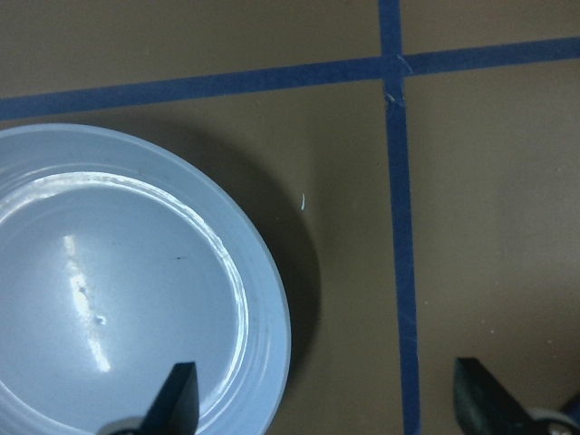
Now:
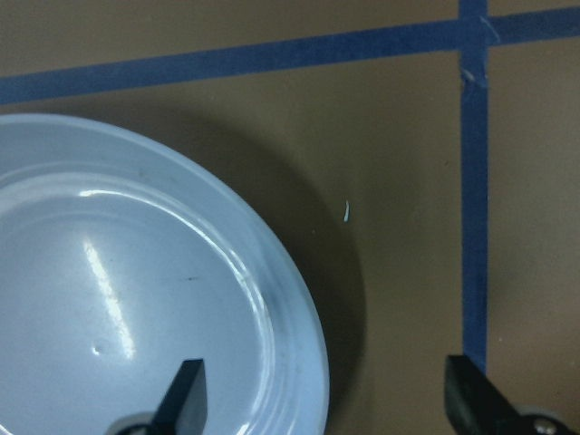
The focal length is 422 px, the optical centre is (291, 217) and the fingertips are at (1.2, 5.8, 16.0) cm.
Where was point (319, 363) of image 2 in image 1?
[284, 325]
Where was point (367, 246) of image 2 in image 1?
[320, 230]
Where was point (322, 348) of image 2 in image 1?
[286, 313]
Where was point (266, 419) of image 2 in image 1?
[242, 375]
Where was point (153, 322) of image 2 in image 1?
[147, 295]
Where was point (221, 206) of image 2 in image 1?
[205, 197]
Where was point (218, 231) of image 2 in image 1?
[203, 217]
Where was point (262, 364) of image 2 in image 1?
[237, 329]
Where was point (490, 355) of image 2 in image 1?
[419, 317]
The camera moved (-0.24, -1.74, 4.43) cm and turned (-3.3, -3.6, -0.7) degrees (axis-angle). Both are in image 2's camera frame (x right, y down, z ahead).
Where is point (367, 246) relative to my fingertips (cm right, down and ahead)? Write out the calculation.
Match in image 1: (320, 230)
Lens distortion: small
Corrected for the turn = (320, 230) rotated by (3.3, 3.6, 0.7) degrees = (347, 206)
Parallax in y = 206 − 246 = -40 px
Pixels from centre = 206 − 217 = -11 px
Depth = (focal length × move down − pixels from centre × move ahead) / parallax = (422 × (-1.74) − (-11) × 4.43) / (-40) = (-734.28 − (-48.73)) / (-40) = -685.55 / (-40) = 17.1 cm
Right of the camera = (x − centre x) × depth / focal length = (367 − 291) × 17.1 / 422 = 3.1 cm
Down from the camera = (y − centre y) × depth / focal length = (246 − 217) × 17.1 / 422 = 1.2 cm
From the fingertips = (right, down, depth) − fingertips = (3.1, 1.2, 17.1) − (1.2, 5.8, 16.0) = (1.9, -4.6, 1.1) cm
Is that point where the fingertips would close? no
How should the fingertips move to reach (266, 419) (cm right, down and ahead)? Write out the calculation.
Match in image 1: (242, 375)
Lens distortion: small
Corrected for the turn = (242, 375) rotated by (3.3, 3.6, 0.7) degrees = (268, 347)
Parallax in y = 347 − 419 = -72 px
Pixels from centre = 347 − 217 = 130 px
Depth = (focal length × move down − pixels from centre × move ahead) / parallax = (422 × (-1.74) − 130 × 4.43) / (-72) = (-734.28 − 575.9) / (-72) = -1310.18 / (-72) = 18.2 cm
Right of the camera = (x − centre x) × depth / focal length = (266 − 291) × 18.2 / 422 = -1.1 cm
Down from the camera = (y − centre y) × depth / focal length = (419 − 217) × 18.2 / 422 = 8.7 cm
From the fingertips = (right, down, depth) − fingertips = (-1.1, 8.7, 18.2) − (1.2, 5.8, 16.0) = (-2.3, 2.9, 2.2) cm
Is that point where the fingertips would close? no
